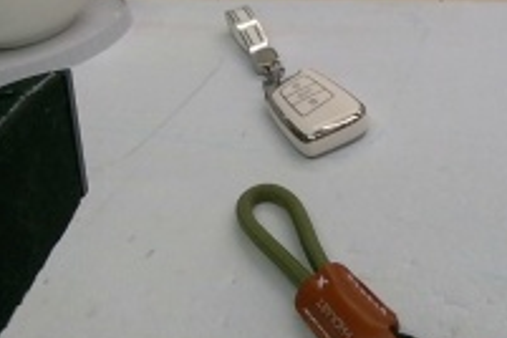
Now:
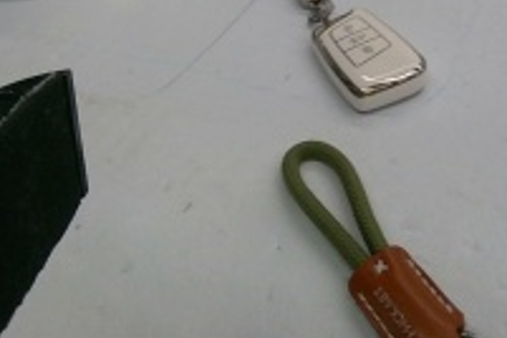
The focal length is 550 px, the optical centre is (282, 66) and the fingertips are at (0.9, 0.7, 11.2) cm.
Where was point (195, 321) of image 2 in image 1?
out of view
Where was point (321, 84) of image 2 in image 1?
[274, 137]
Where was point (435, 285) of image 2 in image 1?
[372, 293]
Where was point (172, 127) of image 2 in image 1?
[137, 186]
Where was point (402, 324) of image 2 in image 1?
[340, 327]
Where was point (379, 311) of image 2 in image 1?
[322, 321]
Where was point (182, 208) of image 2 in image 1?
[145, 254]
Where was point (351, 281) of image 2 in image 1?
[297, 298]
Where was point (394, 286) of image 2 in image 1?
[334, 296]
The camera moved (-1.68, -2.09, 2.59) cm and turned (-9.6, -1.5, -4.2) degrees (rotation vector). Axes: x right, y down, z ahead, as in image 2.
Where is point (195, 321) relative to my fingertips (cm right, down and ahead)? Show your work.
Same point in image 1: out of view, so can't triangulate
Depth: about 18.2 cm
Right of the camera = (x - centre x) * depth / focal length = (195 - 282) * 18.2 / 550 = -2.9 cm
Down from the camera = (y - centre y) * depth / focal length = (321 - 66) * 18.2 / 550 = 8.4 cm
From the fingertips = (right, down, depth) - fingertips = (-2.9, 8.4, 18.2) - (0.9, 0.7, 11.2) = (-3.8, 7.7, 7.0) cm
Between the fingers? no
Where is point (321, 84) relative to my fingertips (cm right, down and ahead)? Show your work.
Same point in image 1: (274, 137)
Lens distortion: small
With the camera's turn undone = (274, 137) rotated by (9.6, 1.5, 4.2) degrees = (287, 44)
Parallax in y = 44 - 84 = -40 px
Pixels from centre = 44 - 66 = -22 px
Depth = (focal length * move down - pixels from centre * move ahead) / parallax = (550 * (-2.09) - (-22) * 2.59) / (-40) = (-1149.5 - (-56.98)) / (-40) = -1092.52 / (-40) = 27.3 cm
Right of the camera = (x - centre x) * depth / focal length = (321 - 282) * 27.3 / 550 = 1.9 cm
Down from the camera = (y - centre y) * depth / focal length = (84 - 66) * 27.3 / 550 = 0.9 cm
From the fingertips = (right, down, depth) - fingertips = (1.9, 0.9, 27.3) - (0.9, 0.7, 11.2) = (1.0, 0.2, 16.1) cm
Between the fingers? no
